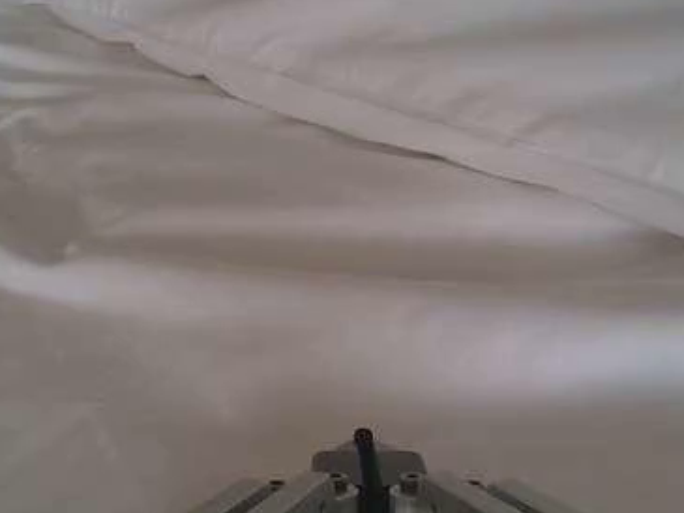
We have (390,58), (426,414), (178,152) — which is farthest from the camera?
(178,152)

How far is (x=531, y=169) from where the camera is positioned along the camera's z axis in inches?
12.18

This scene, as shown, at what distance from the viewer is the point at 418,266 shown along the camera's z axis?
309 mm

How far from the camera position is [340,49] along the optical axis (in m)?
0.406

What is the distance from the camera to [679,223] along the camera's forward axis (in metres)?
0.261

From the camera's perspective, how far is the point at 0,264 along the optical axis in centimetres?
42.8

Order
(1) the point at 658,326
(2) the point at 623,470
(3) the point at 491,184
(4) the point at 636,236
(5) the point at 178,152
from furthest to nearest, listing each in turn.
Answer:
(5) the point at 178,152 > (3) the point at 491,184 > (4) the point at 636,236 > (1) the point at 658,326 > (2) the point at 623,470

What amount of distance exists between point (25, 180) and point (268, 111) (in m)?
0.183

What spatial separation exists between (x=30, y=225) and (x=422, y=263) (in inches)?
10.49

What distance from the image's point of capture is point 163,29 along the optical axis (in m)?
0.569

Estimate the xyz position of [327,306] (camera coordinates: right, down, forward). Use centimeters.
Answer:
(-0.6, 2.1, 30.5)

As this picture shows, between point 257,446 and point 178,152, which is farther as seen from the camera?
point 178,152

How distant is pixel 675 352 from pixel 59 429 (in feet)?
0.820

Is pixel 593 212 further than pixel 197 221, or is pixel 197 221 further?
pixel 197 221

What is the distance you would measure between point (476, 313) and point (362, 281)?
2.12 inches

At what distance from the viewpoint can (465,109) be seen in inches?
12.94

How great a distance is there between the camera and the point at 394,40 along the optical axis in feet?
1.234

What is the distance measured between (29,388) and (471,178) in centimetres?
23.2

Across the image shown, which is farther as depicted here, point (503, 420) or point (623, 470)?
point (503, 420)

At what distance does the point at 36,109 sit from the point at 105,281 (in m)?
0.330

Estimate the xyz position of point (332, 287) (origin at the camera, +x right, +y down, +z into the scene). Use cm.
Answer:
(-0.4, 1.3, 30.8)

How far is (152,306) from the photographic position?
1.173 feet

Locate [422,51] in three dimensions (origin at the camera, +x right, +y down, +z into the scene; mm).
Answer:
(39, -98, 358)
